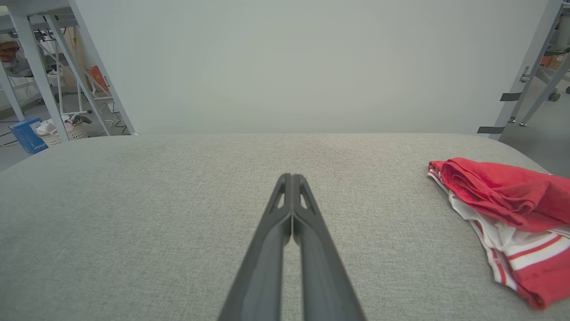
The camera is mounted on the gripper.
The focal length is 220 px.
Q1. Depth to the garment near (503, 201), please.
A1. About 0.215 meters

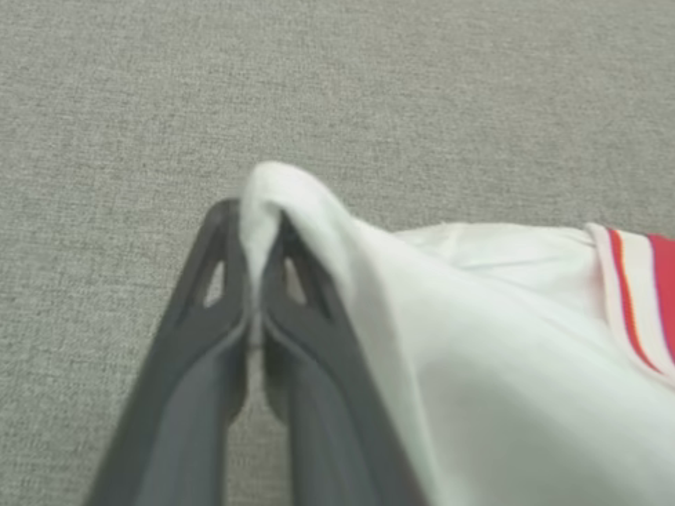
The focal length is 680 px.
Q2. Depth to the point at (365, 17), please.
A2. About 0.296 meters

